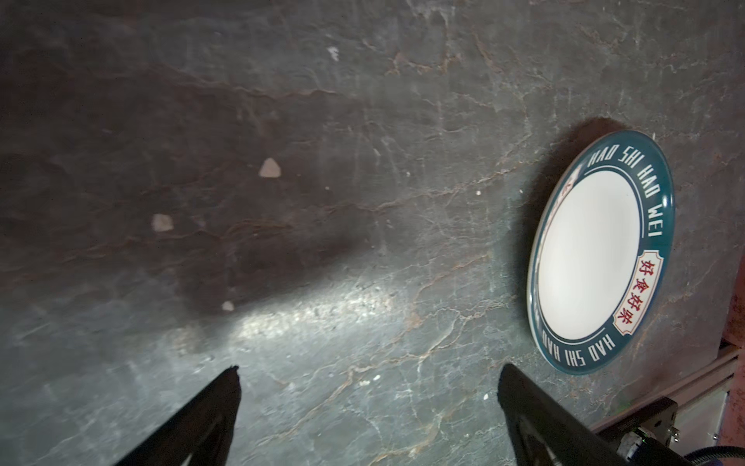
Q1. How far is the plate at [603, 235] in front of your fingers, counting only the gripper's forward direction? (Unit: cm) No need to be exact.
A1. 13 centimeters

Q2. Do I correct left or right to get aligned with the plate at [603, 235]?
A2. right

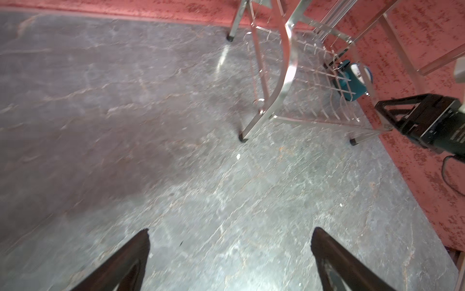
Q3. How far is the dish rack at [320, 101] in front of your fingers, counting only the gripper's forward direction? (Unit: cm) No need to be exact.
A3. 36 centimeters

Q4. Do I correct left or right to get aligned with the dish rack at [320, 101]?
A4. right

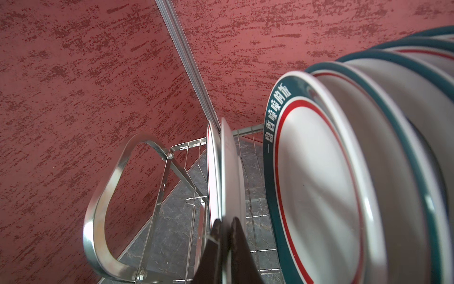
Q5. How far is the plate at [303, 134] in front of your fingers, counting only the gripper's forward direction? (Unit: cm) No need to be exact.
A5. 7 centimeters

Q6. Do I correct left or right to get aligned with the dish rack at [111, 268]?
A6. left

